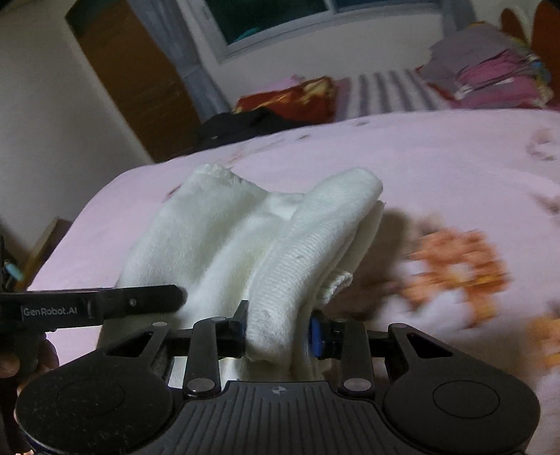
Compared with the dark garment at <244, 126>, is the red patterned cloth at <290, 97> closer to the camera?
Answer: no
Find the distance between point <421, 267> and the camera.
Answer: 20 cm
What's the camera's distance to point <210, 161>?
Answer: 50 cm
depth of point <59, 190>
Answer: 164 cm
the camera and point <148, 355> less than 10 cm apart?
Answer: yes
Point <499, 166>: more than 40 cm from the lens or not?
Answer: no
